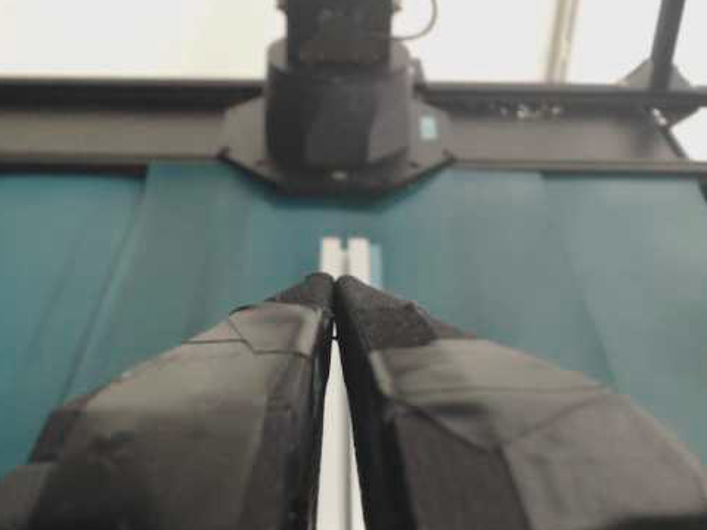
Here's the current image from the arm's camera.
1. How far off is the spot at pixel (183, 0) from whoever took this picture in inches?
60.2 inches
2. How far is the spot at pixel (197, 115) from where the picture was taken in inches?
36.5 inches
3. Distance from camera: which is greater, the spot at pixel (287, 59) or the spot at pixel (605, 107)?
the spot at pixel (605, 107)
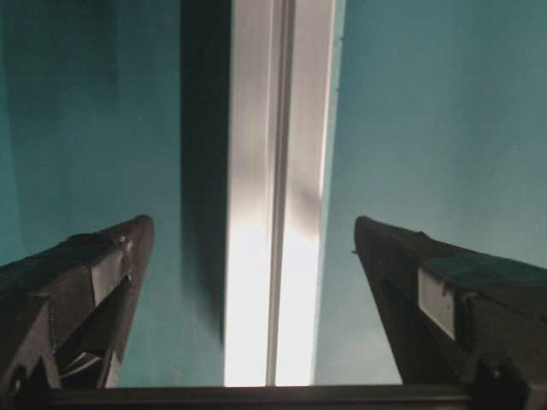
4. How far off is the spot at pixel (390, 121) from whoever took this picture in inches?
8.4 inches
5. How far is the spot at pixel (504, 152) from where the picture was taken in inches?
8.4 inches
